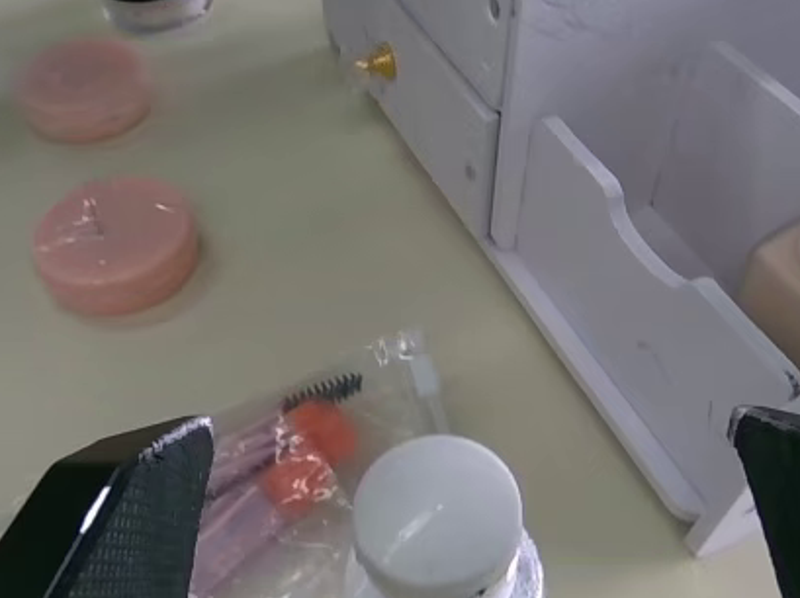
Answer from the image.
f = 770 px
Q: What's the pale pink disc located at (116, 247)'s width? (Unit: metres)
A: Around 0.054m.
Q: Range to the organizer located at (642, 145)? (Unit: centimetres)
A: Around 24.0cm.
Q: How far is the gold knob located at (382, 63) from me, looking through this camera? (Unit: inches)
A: Around 10.8in.
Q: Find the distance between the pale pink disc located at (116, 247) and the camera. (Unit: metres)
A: Around 0.259m.
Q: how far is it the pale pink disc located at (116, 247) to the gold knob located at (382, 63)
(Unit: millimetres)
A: Around 114mm.
